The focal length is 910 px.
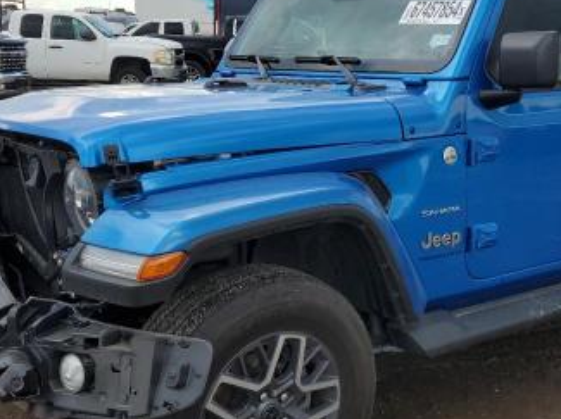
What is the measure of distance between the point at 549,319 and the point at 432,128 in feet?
3.55

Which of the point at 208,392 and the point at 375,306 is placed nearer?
the point at 208,392

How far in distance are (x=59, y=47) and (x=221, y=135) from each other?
51.8 ft

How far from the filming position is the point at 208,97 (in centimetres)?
355

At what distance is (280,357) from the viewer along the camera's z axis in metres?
3.04

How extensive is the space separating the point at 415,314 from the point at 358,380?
1.32ft

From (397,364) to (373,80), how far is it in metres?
1.63

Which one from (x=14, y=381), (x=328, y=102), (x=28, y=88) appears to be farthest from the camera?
(x=28, y=88)

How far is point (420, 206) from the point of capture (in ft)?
11.1

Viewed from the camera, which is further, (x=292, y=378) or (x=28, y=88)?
(x=28, y=88)

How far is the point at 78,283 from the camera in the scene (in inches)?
109

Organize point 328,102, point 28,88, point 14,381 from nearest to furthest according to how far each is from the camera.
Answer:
point 14,381
point 328,102
point 28,88

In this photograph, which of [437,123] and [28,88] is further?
[28,88]

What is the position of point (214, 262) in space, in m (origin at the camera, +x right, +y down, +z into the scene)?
(-0.23, 0.19, 3.20)

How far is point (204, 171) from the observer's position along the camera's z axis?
2.92 metres

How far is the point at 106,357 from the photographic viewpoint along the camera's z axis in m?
2.69

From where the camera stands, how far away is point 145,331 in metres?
2.73

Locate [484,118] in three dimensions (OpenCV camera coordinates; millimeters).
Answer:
(805, -363, 3535)

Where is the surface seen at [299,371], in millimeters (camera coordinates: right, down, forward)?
(65, 545, 3038)

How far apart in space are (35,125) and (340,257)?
1206 mm

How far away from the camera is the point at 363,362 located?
10.3ft

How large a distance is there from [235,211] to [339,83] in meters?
1.13

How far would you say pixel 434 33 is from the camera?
3.66 metres
